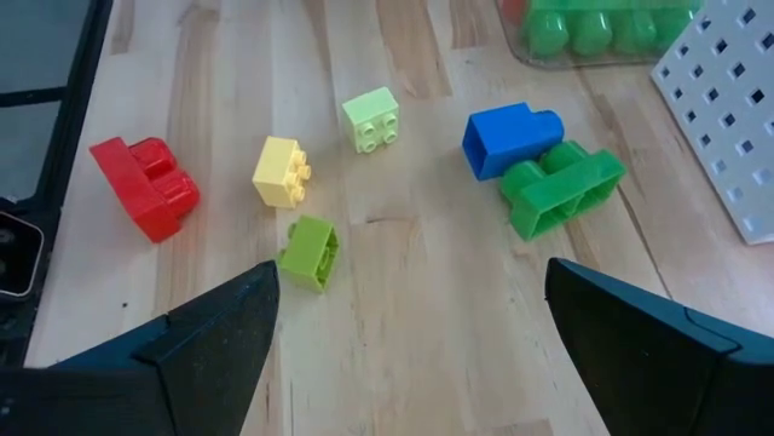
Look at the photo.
Which direction and how far sideways to align the fingertips with the red brick seen at x=145, y=184? Answer: From here, 15.0 cm left.
Check the wrist cam and decide if the hand goes up or down to aim at the blue brick seen at x=510, y=136. Answer: The gripper should go up.
How much farther forward along the approach axis is the blue brick seen at x=510, y=136 than the fingertips? Answer: Approximately 14.5 cm.
How far must the arm move sideways so the gripper is aligned with the blue brick seen at x=510, y=136? Answer: Probably 6.5 cm right.
